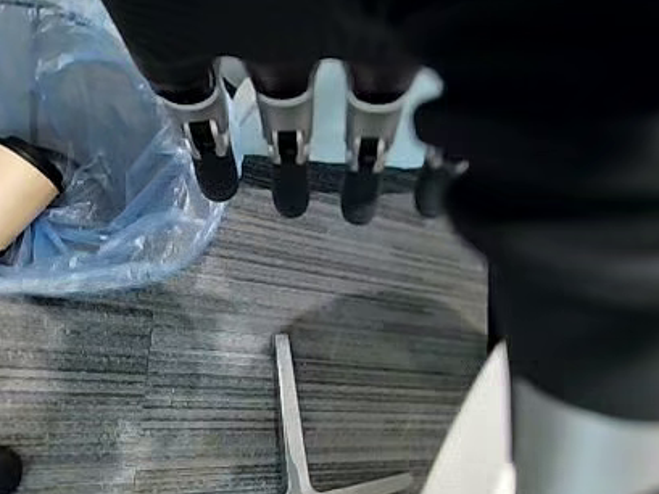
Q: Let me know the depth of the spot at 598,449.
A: 58 millimeters
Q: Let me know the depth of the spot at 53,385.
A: 577 millimeters
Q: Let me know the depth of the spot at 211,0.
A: 84 millimeters
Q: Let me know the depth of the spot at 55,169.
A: 561 millimeters
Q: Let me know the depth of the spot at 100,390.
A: 596 millimeters
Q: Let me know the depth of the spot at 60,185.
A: 551 millimeters
